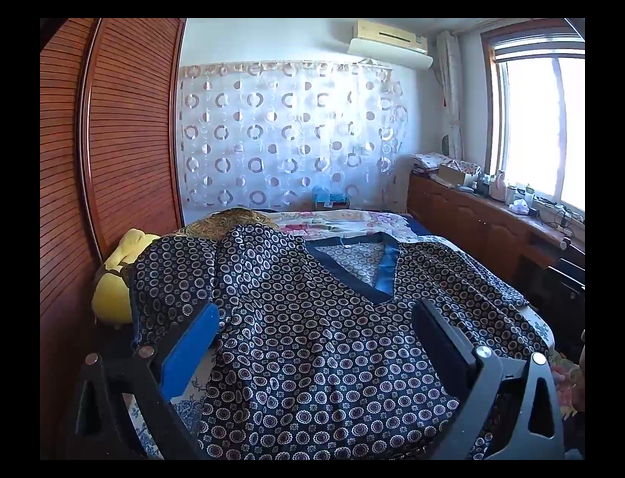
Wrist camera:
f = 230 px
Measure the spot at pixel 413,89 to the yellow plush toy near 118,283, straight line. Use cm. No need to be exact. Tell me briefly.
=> They're about 258 cm apart.
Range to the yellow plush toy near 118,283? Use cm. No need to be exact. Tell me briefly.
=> Approximately 46 cm.
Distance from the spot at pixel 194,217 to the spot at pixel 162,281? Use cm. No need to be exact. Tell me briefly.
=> roughly 201 cm
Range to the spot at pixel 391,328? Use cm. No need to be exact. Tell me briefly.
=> 29 cm or so.
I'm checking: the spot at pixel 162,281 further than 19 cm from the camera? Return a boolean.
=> true
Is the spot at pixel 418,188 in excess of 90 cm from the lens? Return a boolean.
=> true
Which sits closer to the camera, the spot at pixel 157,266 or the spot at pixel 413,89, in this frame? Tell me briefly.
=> the spot at pixel 157,266
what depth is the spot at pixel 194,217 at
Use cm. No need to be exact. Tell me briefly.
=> Estimated at 204 cm.
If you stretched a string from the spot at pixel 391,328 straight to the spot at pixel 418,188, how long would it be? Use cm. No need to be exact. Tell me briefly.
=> I'd say 204 cm.
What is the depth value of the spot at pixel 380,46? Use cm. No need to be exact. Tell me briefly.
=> I'd estimate 140 cm.
